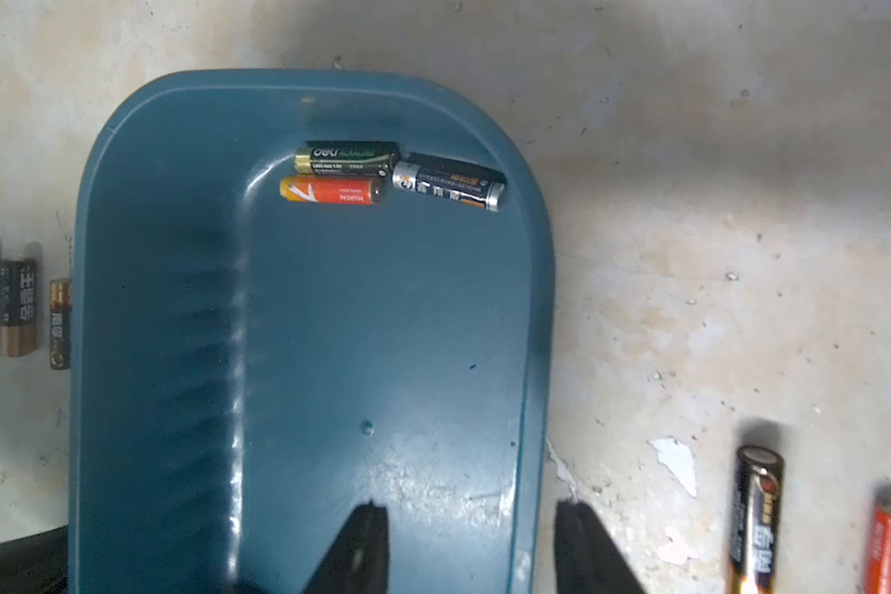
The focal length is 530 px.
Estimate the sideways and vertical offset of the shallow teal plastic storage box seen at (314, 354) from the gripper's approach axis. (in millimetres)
left 61 millimetres, down 53 millimetres
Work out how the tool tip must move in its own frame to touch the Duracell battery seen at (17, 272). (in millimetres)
left 232 millimetres, down 51 millimetres, forward 175 millimetres
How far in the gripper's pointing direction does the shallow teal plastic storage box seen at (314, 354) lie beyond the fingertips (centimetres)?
approx. 11.6 centimetres
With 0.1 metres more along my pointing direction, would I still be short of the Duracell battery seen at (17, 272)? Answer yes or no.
yes
